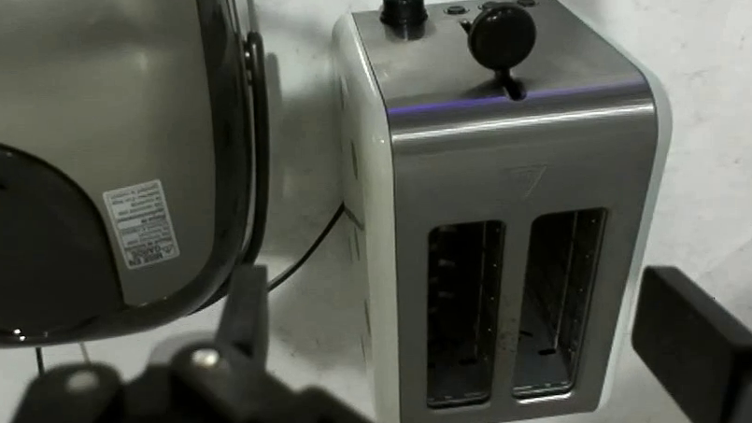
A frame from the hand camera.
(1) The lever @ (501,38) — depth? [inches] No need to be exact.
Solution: 13
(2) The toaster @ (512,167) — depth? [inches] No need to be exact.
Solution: 13
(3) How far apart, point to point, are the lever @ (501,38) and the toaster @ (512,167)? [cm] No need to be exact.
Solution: 6
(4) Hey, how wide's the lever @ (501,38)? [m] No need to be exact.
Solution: 0.03
